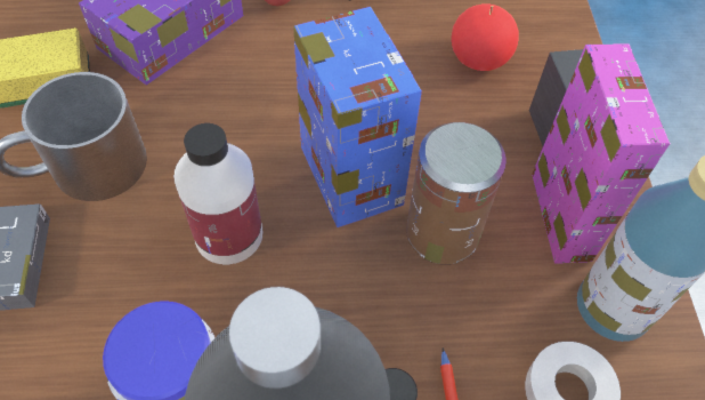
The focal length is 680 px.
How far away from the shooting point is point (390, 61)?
50.7cm

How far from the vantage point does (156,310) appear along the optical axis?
45.0 centimetres

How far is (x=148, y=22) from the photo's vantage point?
0.658 metres

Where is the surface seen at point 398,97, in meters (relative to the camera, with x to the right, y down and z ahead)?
(0.034, -0.074, 0.489)

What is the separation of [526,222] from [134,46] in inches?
16.05

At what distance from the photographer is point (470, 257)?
59.7cm

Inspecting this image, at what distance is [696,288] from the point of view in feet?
4.150

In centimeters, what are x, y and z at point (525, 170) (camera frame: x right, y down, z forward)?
(16.7, -2.8, 64.9)

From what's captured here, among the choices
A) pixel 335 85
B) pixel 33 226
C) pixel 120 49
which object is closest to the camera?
pixel 335 85

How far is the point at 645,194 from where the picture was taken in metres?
0.466

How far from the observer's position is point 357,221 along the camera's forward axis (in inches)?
24.20

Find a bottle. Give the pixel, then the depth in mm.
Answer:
(661, 249), 446 mm

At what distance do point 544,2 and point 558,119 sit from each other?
275mm

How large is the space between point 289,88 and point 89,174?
0.217 meters

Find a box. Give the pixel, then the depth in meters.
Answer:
(163, 10), 0.667 meters

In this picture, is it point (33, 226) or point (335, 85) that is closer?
point (335, 85)

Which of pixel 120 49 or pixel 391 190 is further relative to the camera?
pixel 120 49

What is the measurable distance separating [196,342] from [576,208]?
30.7 centimetres

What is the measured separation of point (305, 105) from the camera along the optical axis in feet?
1.896
